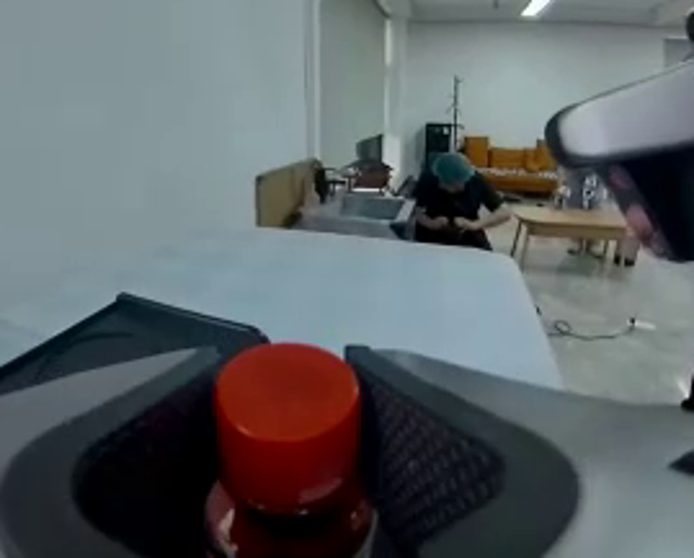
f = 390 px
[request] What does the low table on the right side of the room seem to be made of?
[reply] It seems to be made of wood.
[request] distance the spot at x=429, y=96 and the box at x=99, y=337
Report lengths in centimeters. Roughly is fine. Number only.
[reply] 577
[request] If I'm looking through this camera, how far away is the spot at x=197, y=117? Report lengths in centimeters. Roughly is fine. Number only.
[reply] 99
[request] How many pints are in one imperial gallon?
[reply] Eight pints
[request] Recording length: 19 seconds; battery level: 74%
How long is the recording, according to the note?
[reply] 19 seconds
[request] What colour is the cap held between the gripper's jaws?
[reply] The cap is red.
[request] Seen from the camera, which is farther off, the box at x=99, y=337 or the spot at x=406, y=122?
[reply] spot at x=406, y=122
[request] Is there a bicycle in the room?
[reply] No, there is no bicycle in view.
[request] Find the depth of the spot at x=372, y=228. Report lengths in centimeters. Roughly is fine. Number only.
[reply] 163
